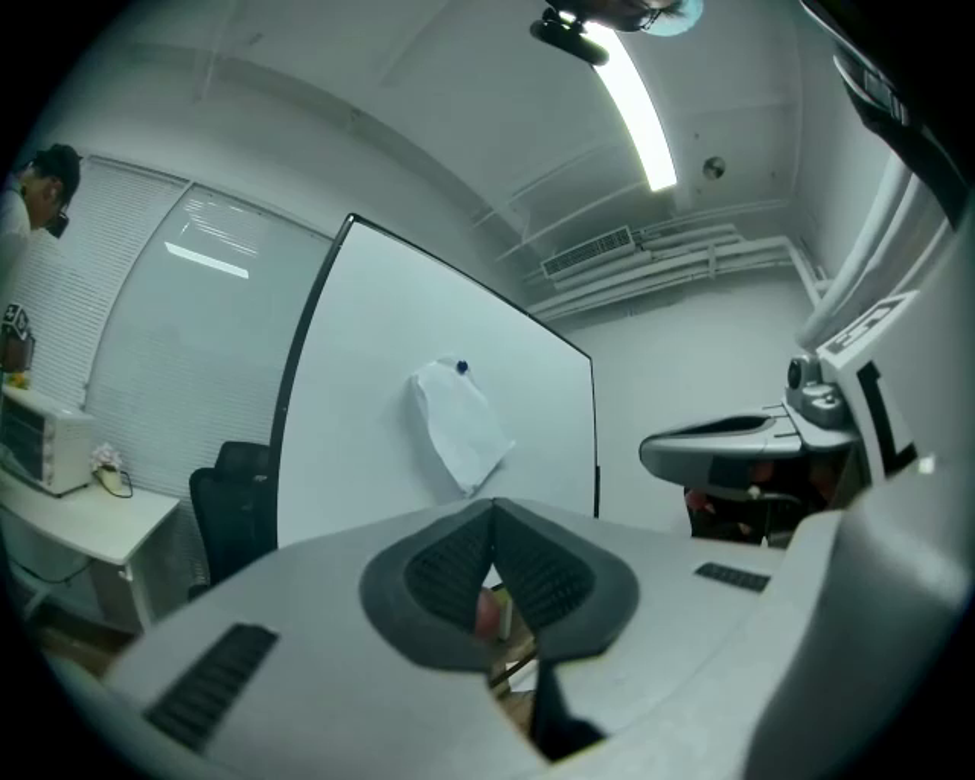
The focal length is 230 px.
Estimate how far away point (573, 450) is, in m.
0.86
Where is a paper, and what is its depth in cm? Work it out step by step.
Location: (468, 439)
Edge pixels: (427, 364), (490, 474)
Size in the image = sqrt((490 - 427)^2 + (474 - 364)^2) = 127 px
Physical size ≈ 29.7 cm
Distance from the camera = focal length * physical size / size in the image = 230 * 29.7 / 127 = 53.8 cm
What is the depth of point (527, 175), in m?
1.50
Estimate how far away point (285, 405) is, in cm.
29.8
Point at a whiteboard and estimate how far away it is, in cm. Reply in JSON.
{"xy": [354, 459], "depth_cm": 36.3}
